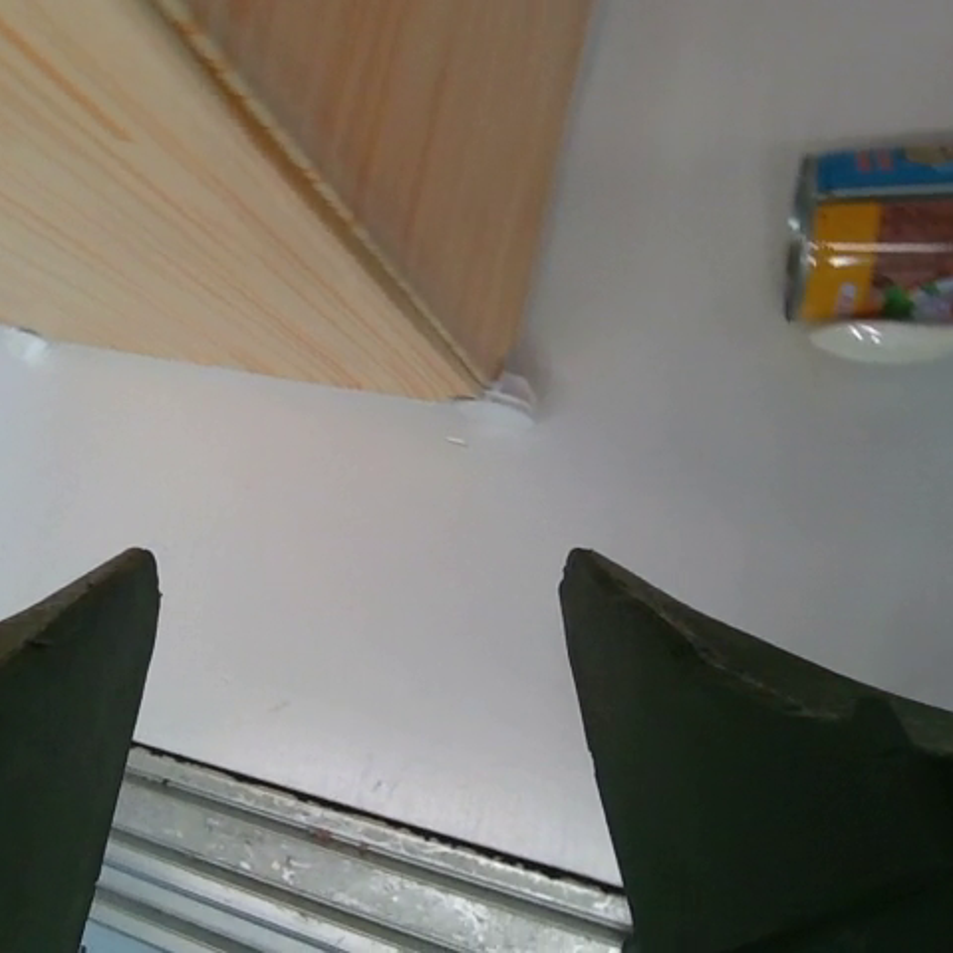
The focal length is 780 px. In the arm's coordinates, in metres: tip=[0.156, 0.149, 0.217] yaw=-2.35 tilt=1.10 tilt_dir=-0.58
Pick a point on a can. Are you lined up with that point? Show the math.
Can: at (892, 227)
Going straight down, the gripper lands at: (529, 590)
Offset right in the picture ≈ 0.136 m
Offset up in the picture ≈ 0.120 m
Picture right, in the arm's axes = (cos(yaw), sin(yaw)) = (cos(-2.35), sin(-2.35)) = (-0.703, -0.711)
Picture up, in the arm's axes = (-sin(yaw), cos(yaw)) = (0.711, -0.703)
Move = offset right · picture right + offset up · picture up = 0.136 · (-0.703, -0.711) + 0.120 · (0.711, -0.703) = (-0.010, -0.181) m
Target = tip + move = (0.156, 0.149) + (-0.010, -0.181) = (0.146, -0.032) m
Length of the move = √((-0.010)² + (-0.181)²) = 0.181 m
Lined up (within 0.02 m)? 0.181 ≥ 0.02, so no
